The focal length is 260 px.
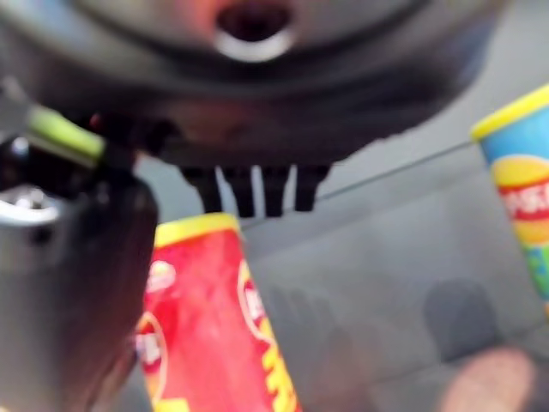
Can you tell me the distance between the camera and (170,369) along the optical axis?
131 millimetres

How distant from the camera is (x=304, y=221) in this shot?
315 mm

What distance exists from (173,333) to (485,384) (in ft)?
0.909

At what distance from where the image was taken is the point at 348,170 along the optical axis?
0.317 metres

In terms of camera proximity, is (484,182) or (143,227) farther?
(484,182)

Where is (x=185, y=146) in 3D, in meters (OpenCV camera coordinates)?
(-0.023, -0.018, 0.069)

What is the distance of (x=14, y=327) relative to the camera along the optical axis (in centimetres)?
6.0

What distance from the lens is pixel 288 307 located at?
0.306m

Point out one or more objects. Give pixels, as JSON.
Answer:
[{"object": "blue can", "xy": [519, 197]}, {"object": "red can", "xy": [207, 326]}]

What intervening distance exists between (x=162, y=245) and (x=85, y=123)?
0.297 feet

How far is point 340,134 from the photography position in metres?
0.065

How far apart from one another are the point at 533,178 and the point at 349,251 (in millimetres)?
184

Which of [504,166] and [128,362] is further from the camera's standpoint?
[504,166]

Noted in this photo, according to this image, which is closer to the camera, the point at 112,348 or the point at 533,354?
the point at 112,348

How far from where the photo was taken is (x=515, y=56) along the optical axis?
0.316 meters

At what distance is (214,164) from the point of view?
83mm

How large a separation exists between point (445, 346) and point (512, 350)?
57mm

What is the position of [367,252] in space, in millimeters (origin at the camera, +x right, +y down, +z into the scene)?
(110, 45, 304)
